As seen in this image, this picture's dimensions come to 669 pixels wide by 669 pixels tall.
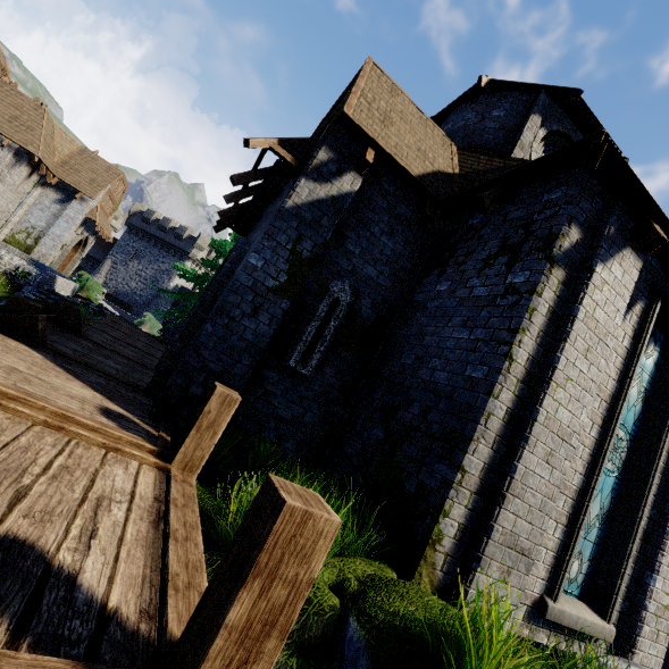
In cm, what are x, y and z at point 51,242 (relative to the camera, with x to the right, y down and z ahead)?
(-1872, -617, 2442)

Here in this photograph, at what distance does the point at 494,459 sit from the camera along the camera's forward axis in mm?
4479

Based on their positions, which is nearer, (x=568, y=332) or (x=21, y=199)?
(x=568, y=332)

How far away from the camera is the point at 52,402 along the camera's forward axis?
4.07 metres

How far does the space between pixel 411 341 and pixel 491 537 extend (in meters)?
3.17

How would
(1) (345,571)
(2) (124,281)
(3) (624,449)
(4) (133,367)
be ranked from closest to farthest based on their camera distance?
(1) (345,571)
(3) (624,449)
(4) (133,367)
(2) (124,281)

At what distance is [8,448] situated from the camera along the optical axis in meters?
3.14

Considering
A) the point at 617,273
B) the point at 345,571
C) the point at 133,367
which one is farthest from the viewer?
the point at 133,367

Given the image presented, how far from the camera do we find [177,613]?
7.30ft

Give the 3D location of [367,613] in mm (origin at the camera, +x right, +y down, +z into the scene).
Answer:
(271, 2238, 2989)

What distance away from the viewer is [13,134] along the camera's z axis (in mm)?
20958

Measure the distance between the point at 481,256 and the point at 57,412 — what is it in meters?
6.18

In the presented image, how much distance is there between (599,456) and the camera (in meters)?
5.26

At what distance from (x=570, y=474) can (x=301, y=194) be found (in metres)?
5.98

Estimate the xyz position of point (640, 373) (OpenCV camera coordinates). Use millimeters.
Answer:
(5149, 637, 6008)

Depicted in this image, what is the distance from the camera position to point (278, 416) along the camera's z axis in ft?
21.3

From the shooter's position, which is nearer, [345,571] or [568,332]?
[345,571]

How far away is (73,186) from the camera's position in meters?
24.4

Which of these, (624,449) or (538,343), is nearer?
(538,343)

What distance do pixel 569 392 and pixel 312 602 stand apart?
392 centimetres

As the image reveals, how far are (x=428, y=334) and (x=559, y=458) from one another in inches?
99.3

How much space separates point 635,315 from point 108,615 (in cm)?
719

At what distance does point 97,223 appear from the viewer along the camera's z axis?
25.5 metres
